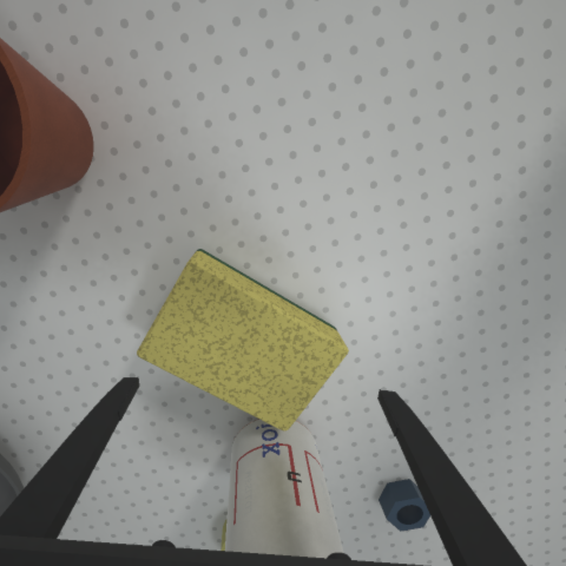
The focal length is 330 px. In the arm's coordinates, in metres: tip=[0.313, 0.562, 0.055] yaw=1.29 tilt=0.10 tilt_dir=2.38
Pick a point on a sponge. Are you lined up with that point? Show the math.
Sponge: pixel (242, 342)
Where the gripper would land: (255, 332)
Gap right in the picture ≈ -0.007 m
Gap up in the picture ≈ -0.007 m
Picture right, in the arm's axes = (cos(yaw), sin(yaw)) = (cos(1.29), sin(1.29)) = (0.277, 0.961)
Picture up, in the arm's axes = (-sin(yaw), cos(yaw)) = (-0.961, 0.277)
Move = gap right * picture right + gap up * picture up = -0.007 * (0.277, 0.961) + (-0.007) * (-0.961, 0.277) = (0.005, -0.009) m
Target = tip + move = (0.313, 0.562) + (0.005, -0.009) = (0.318, 0.553) m
Distance to move = sqrt(0.005^2 + (-0.009)^2) = 0.010 m
Lined up (within 0.02 m)? 0.010 < 0.02, so yes
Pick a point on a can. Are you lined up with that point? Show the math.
Can: pixel (278, 494)
Where the gripper would land: (255, 332)
Gap right in the picture ≈ 0.016 m
Gap up in the picture ≈ -0.083 m
Picture right, in the arm's axes = (cos(yaw), sin(yaw)) = (cos(1.29), sin(1.29)) = (0.277, 0.961)
Picture up, in the arm's axes = (-sin(yaw), cos(yaw)) = (-0.961, 0.277)
Move = gap right * picture right + gap up * picture up = 0.016 * (0.277, 0.961) + (-0.083) * (-0.961, 0.277) = (0.084, -0.008) m
Target = tip + move = (0.313, 0.562) + (0.084, -0.008) = (0.397, 0.554) m
Distance to move = sqrt(0.084^2 + (-0.008)^2) = 0.084 m
Lined up (within 0.02 m)? 0.084 >= 0.02, so no
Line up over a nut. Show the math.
Nut: pixel (400, 498)
Where the gripper would land: (255, 332)
Gap right in the picture ≈ 0.118 m
Gap up in the picture ≈ -0.146 m
Picture right, in the arm's axes = (cos(yaw), sin(yaw)) = (cos(1.29), sin(1.29)) = (0.277, 0.961)
Picture up, in the arm's axes = (-sin(yaw), cos(yaw)) = (-0.961, 0.277)
Move = gap right * picture right + gap up * picture up = 0.118 * (0.277, 0.961) + (-0.146) * (-0.961, 0.277) = (0.173, 0.073) m
Target = tip + move = (0.313, 0.562) + (0.173, 0.073) = (0.486, 0.635) m
Distance to move = sqrt(0.173^2 + 0.073^2) = 0.188 m
Lined up before moving (within 0.02 m)? 0.188 >= 0.02, so no
